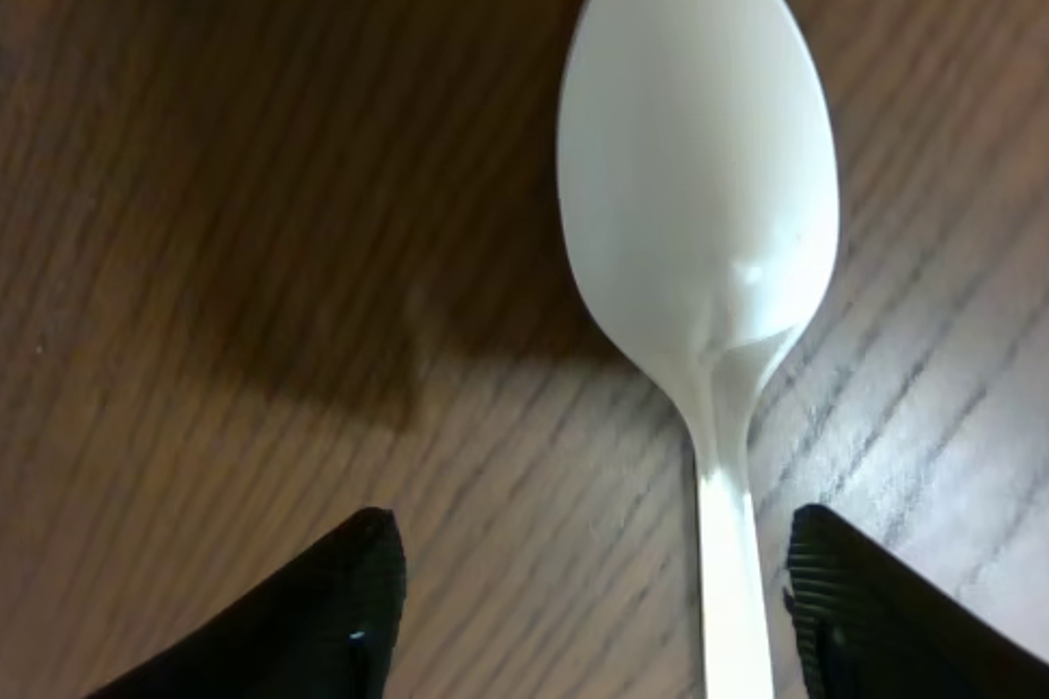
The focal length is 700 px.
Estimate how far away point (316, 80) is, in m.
0.096
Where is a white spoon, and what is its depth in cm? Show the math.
Pixel: (691, 141)
Opposite edges: (592, 310), (814, 310)
Size in pixels = 814 - 592 = 222 px
Actual size ≈ 3.2 cm
Distance = focal length · actual size / size in pixels = 700 · 3.2 / 222 = 10.1 cm
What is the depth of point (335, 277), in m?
0.105
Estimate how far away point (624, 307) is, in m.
0.102
